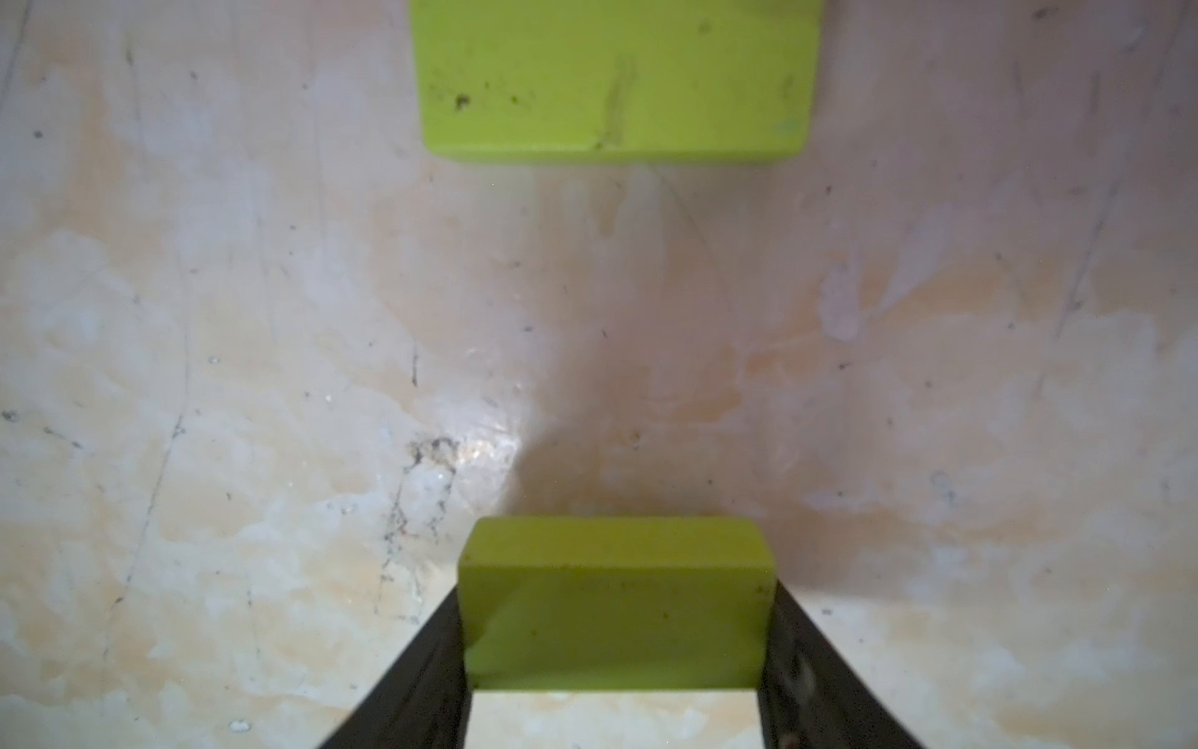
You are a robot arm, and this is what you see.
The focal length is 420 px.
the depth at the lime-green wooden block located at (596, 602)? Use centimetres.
About 8.0cm
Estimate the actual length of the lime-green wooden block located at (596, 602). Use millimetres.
About 60mm
